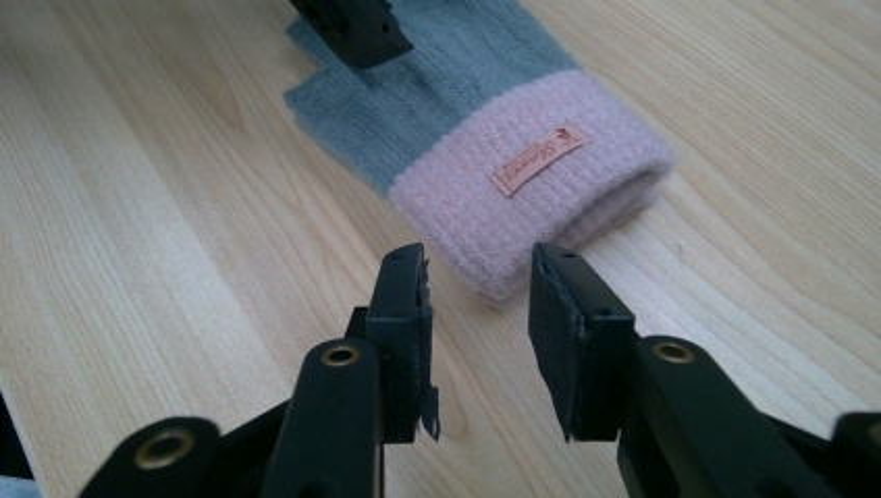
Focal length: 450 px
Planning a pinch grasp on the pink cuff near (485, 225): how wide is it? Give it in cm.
Close to 5.4 cm.
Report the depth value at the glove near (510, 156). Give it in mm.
Roughly 138 mm.
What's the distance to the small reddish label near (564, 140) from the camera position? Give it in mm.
Around 137 mm.
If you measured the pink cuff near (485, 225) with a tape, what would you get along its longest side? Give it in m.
My estimate is 0.076 m.
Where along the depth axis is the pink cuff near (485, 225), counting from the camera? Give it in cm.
About 13.1 cm from the camera.
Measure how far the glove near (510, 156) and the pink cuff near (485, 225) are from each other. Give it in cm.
roughly 2.4 cm
